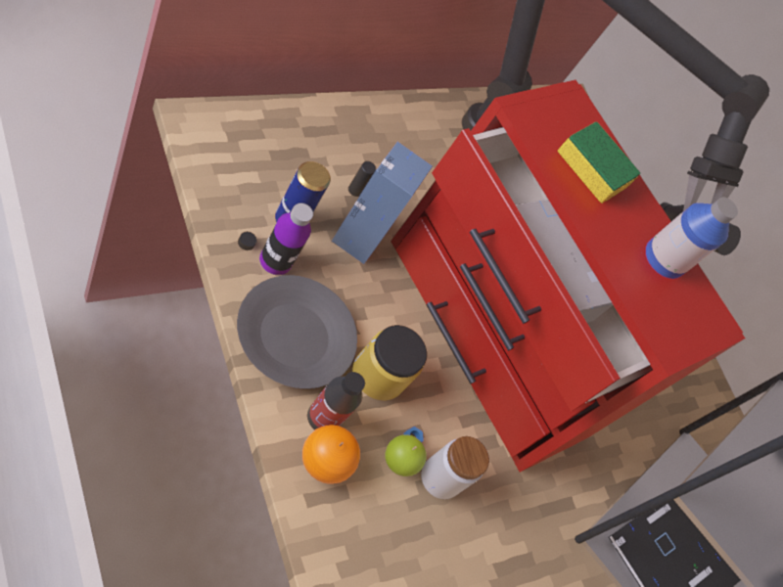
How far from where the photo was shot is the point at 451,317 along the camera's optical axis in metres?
1.521

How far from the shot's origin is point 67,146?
245.1 cm

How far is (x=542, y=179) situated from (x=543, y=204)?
0.062m

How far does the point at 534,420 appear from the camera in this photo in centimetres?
142.1

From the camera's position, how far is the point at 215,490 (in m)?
2.182

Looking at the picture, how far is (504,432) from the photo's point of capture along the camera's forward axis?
4.897 feet

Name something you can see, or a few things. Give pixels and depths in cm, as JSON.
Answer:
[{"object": "jar", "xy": [455, 467], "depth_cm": 135.2}, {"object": "sponge", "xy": [599, 161], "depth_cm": 127.7}]

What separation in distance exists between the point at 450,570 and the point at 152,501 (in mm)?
951

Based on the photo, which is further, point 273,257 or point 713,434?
point 713,434

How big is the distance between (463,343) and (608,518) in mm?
356

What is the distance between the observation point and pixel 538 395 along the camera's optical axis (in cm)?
139.8

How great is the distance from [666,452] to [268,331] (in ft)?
2.289

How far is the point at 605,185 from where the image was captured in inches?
50.12

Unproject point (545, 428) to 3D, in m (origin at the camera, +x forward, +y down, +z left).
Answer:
(1.417, 0.198, -0.226)

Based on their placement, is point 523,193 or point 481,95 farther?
point 481,95

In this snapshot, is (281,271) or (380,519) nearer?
(380,519)

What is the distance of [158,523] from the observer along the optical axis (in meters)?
2.101

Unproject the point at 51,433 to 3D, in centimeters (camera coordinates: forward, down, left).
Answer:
(113.5, 16.5, 39.9)
